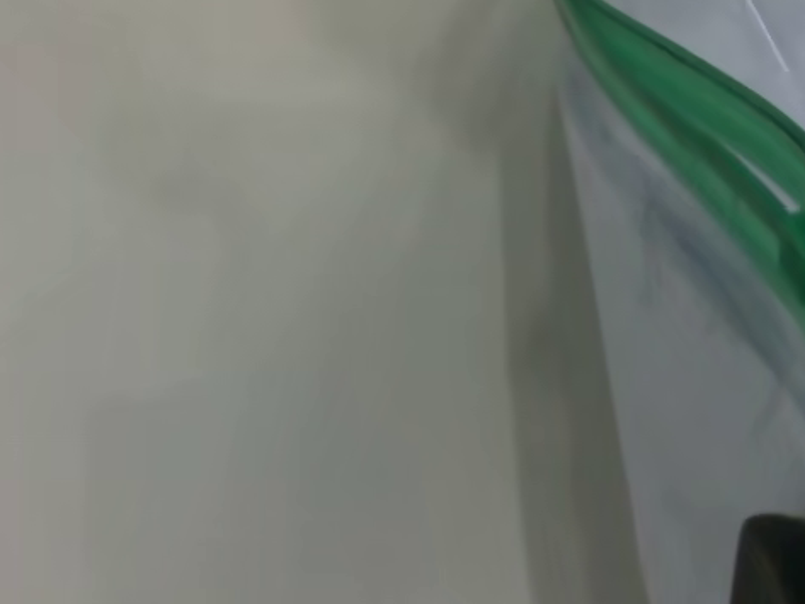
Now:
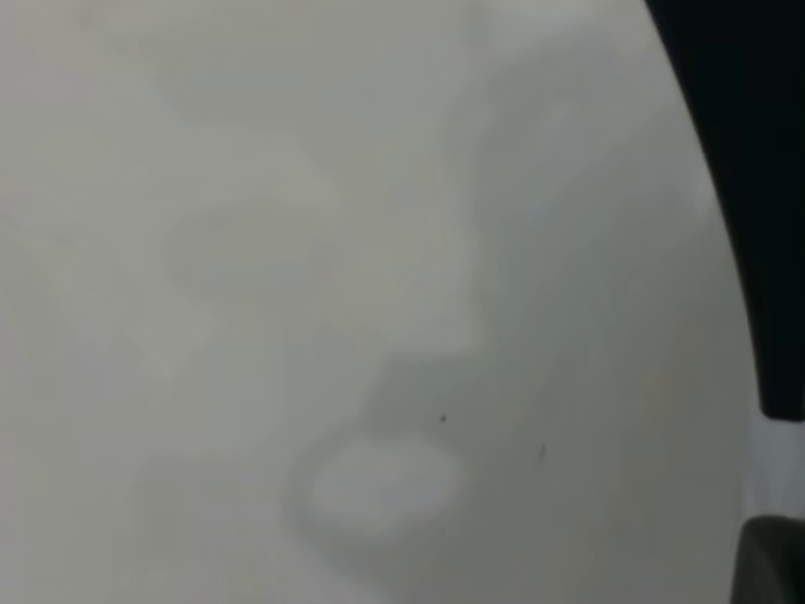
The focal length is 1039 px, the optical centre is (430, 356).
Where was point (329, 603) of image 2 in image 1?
[283, 237]
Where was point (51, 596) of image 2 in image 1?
[13, 197]
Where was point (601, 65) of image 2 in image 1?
out of view
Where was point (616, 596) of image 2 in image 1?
[552, 263]
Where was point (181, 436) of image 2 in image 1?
[156, 76]
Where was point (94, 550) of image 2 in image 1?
[60, 163]
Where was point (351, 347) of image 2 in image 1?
[334, 21]
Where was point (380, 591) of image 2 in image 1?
[333, 233]
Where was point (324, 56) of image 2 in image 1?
out of view
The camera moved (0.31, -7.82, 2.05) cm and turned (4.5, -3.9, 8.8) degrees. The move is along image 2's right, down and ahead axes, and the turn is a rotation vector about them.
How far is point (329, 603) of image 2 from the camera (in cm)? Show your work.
Match in image 1: (283, 237)
Lens distortion: small
Corrected for the turn = (283, 237) rotated by (-4.5, 3.9, -8.8) degrees = (345, 338)
Parallax in y = 338 − 603 = -265 px
Pixels from centre = 338 − 356 = -18 px
Depth = (focal length × move down − pixels from centre × move ahead) / parallax = (1039 × (-7.82) − (-18) × 2.05) / (-265) = (-8124.98 − (-36.9)) / (-265) = -8088.08 / (-265) = 30.5 cm
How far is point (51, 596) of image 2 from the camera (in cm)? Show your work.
Match in image 1: (13, 197)
Lens distortion: small
Corrected for the turn = (13, 197) rotated by (-4.5, 3.9, -8.8) degrees = (83, 340)
Parallax in y = 340 − 596 = -256 px
Pixels from centre = 340 − 356 = -16 px
Depth = (focal length × move down − pixels from centre × move ahead) / parallax = (1039 × (-7.82) − (-16) × 2.05) / (-256) = (-8124.98 − (-32.8)) / (-256) = -8092.18 / (-256) = 31.6 cm
